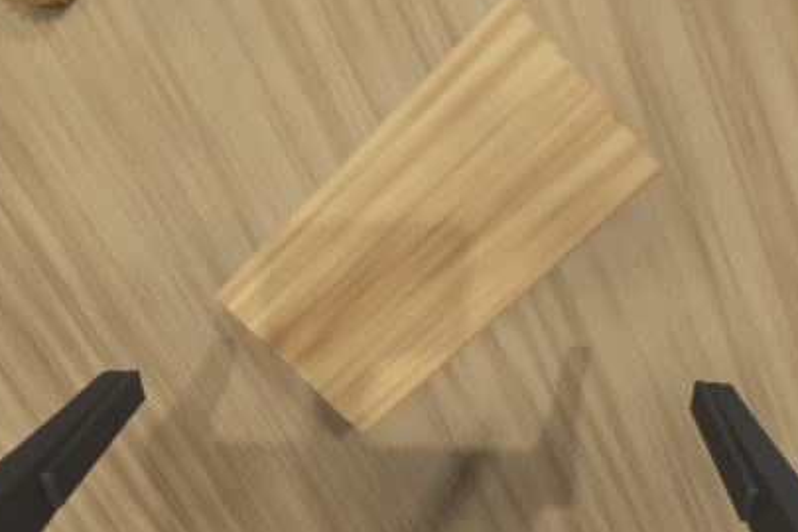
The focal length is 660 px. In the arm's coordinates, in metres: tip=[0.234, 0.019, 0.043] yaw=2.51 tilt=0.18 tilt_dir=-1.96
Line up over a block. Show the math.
Block: at (440, 219)
Going straight down, the gripper lands at: (444, 302)
Offset right in the image ≈ -0.001 m
Offset up in the image ≈ 0.019 m
Image right, in the arm's axes = (cos(yaw), sin(yaw)) = (cos(2.51), sin(2.51)) = (-0.807, 0.590)
Image up, in the arm's axes = (-sin(yaw), cos(yaw)) = (-0.590, -0.807)
Move = offset right × image right + offset up × image up = -0.001 × (-0.807, 0.590) + 0.019 × (-0.590, -0.807) = (-0.010, -0.016) m
Goal = tip + move = (0.234, 0.019) + (-0.010, -0.016) = (0.224, 0.003) m
Length of the move = √((-0.010)² + (-0.016)²) = 0.019 m
Lined up to begin with (within 0.02 m)? 0.019 < 0.02, so yes
